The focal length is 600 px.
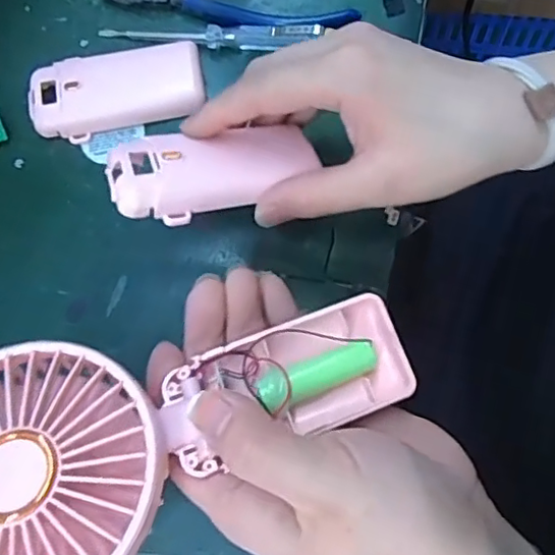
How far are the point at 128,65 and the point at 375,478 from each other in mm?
250

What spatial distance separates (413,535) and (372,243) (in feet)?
0.501

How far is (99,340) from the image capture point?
32.9 centimetres

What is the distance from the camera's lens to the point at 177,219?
264mm

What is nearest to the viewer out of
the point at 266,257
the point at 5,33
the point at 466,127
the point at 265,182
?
the point at 466,127

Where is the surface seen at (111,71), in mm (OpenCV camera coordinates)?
(-91, -115, 331)

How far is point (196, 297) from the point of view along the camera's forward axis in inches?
9.67

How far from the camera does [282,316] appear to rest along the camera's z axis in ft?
0.850

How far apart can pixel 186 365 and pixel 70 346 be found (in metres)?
0.044

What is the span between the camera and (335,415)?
255mm

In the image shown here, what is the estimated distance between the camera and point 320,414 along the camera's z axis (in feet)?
0.835

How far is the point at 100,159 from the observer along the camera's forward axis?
0.339m

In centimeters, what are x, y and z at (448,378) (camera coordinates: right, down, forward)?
(10.5, 6.0, 36.4)

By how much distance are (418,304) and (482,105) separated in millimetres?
166

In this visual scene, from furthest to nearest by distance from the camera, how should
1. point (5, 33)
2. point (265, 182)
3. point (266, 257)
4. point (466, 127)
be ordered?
point (5, 33), point (266, 257), point (265, 182), point (466, 127)

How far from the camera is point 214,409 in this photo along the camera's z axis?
0.228 meters

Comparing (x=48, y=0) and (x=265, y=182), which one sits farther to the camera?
(x=48, y=0)

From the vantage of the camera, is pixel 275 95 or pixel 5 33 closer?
pixel 275 95

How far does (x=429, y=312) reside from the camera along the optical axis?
1.236ft

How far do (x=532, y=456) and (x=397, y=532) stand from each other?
16.4cm

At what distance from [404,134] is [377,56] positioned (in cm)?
3.4

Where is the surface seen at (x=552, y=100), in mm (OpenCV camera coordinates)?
(119, -76, 238)

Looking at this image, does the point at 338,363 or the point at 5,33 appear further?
the point at 5,33
